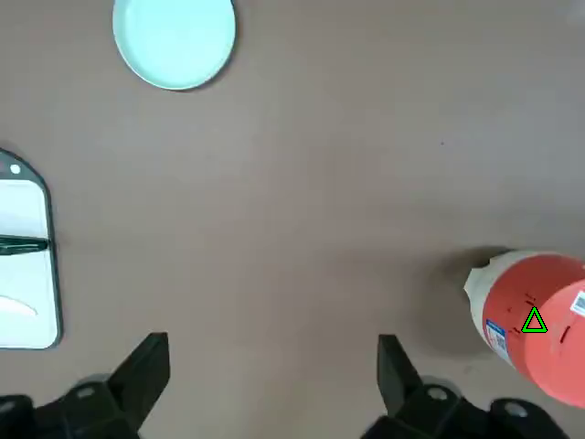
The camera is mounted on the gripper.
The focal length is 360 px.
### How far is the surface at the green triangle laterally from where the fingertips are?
I need to move sideways to line up with the surface at the green triangle, and the move is 11.5 in to the right.

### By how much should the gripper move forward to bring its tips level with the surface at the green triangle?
Moving straight along its axis, the tool tip reaches the level of the surface at the green triangle after 10.2 in.

